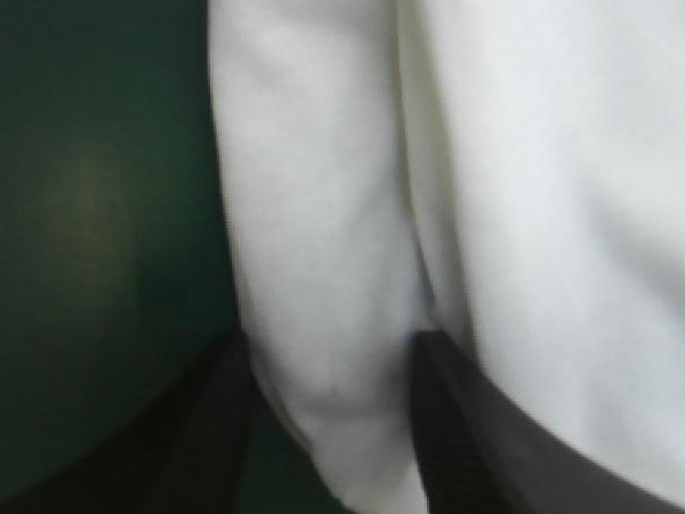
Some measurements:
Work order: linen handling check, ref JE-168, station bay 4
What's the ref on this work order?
JE-168
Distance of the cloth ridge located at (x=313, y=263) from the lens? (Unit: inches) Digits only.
4.3
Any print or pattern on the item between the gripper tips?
No, it looks plain, with only soft folds and shading.
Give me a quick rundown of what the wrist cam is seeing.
Folded white cloth fills the middle and right of the view, with a dark green surface on the left. Two dark, blurry gripper fingers come in from the bottom edge. The whole image is rather soft.
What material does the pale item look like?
It looks like soft woven or knit fabric.
